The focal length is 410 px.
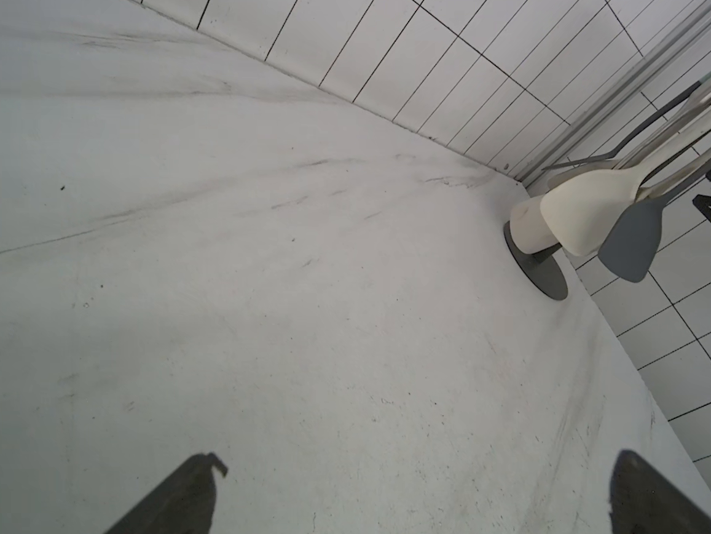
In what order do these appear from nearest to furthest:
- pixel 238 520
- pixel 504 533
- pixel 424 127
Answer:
pixel 238 520 → pixel 504 533 → pixel 424 127

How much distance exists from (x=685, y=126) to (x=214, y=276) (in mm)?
517

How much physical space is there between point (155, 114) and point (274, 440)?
0.760 feet

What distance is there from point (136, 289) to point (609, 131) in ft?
2.717

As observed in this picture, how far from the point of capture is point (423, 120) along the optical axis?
648 millimetres

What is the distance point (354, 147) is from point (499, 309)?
0.797 ft

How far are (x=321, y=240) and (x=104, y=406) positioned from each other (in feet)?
0.615

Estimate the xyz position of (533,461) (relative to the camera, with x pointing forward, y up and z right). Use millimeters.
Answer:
(361, -158, 157)

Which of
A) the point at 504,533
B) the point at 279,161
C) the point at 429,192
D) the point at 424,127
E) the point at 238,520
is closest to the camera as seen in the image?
the point at 238,520

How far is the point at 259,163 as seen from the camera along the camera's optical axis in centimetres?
35.6

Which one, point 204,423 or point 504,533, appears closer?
point 204,423

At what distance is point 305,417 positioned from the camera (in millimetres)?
257

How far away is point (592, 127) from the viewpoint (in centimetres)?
76.0

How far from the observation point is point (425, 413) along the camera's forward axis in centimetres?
31.5

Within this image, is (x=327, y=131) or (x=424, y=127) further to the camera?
(x=424, y=127)

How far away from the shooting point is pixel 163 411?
215mm

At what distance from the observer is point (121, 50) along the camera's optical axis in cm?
32.8

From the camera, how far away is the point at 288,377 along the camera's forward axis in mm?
264

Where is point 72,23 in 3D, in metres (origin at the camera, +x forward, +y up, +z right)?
(0.312, 0.167, -0.204)

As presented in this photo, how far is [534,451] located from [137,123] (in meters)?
0.404

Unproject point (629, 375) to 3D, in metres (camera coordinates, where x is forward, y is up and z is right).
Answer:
(0.609, -0.155, 0.421)

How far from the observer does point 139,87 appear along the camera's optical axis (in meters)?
0.319

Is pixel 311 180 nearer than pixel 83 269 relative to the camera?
No
